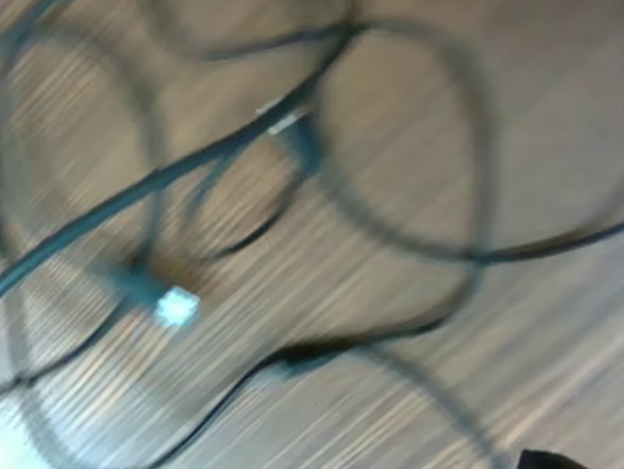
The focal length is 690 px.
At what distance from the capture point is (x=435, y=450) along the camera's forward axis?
0.950 ft

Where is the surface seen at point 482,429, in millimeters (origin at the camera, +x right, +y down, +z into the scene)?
(65, 77, 288)

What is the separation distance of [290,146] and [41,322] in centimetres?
13.8

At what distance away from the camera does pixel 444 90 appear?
28.9 cm

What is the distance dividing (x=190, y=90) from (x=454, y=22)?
4.38 inches

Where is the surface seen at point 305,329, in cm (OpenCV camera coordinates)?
(-0.4, 4.0, 29.3)

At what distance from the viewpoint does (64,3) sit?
30.1 cm

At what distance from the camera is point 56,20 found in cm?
30.1

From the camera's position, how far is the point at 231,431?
295mm

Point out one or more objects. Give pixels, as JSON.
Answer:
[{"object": "looped cables", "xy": [160, 212]}]

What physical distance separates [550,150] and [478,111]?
3.1 centimetres

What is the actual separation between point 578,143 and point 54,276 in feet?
0.738

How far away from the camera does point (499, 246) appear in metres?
0.288

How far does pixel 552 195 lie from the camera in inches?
11.27

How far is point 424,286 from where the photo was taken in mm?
290
